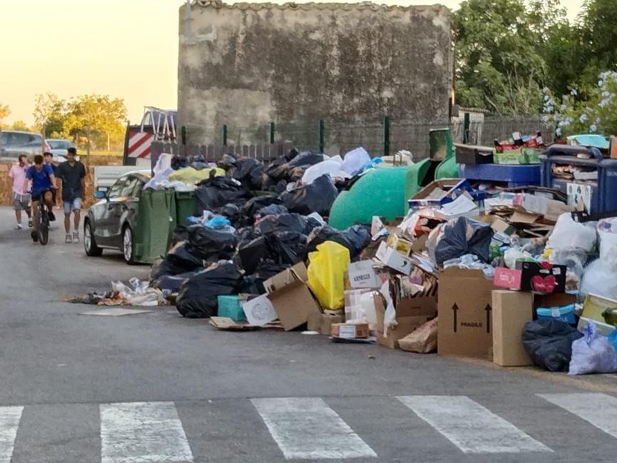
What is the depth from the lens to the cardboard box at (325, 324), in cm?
1333.6
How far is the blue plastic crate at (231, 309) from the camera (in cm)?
1428.1
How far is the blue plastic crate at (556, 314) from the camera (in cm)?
1132.0
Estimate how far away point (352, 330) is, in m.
12.69
